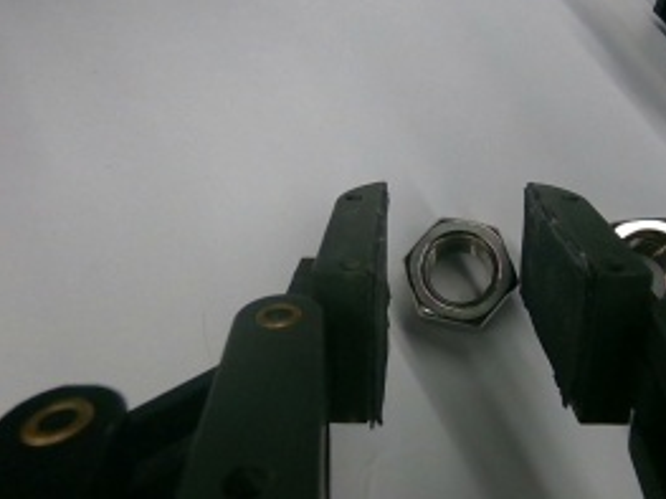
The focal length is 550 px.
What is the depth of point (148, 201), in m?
0.13
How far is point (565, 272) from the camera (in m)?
0.07
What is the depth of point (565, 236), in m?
0.08
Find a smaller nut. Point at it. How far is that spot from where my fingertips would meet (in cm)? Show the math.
Where the fingertips would meet: at (452, 226), depth ≈ 11.2 cm
Smaller nut: at (459, 269), depth ≈ 12.2 cm
Forward = object depth - fingertip depth = 12.2 - 11.2 = 1.0 cm
Right of the fingertips ≈ 0.2 cm
Down from the fingertips ≈ 1.0 cm
Distance = sqrt(forward^2 + right^2 + down^2) = sqrt(1.0^2 + 0.2^2 + 1.0^2) = 1.4 cm
